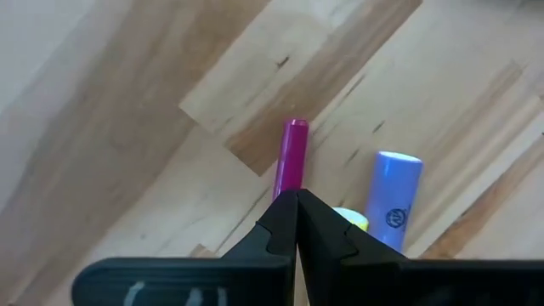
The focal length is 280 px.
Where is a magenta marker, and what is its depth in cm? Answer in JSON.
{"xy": [291, 157], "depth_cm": 11.1}
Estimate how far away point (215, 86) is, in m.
0.107
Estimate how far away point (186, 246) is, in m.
0.121
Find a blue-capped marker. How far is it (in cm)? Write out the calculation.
Position in the image: (393, 200)
Opposite edges: (368, 195), (411, 205)
Size in the image = √((411 - 368)² + (205 - 195)²) = 44 px
Actual size ≈ 1.8 cm
Depth = focal length · actual size / size in the image = 280 · 1.8 / 44 = 11.5 cm
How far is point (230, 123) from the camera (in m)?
0.111
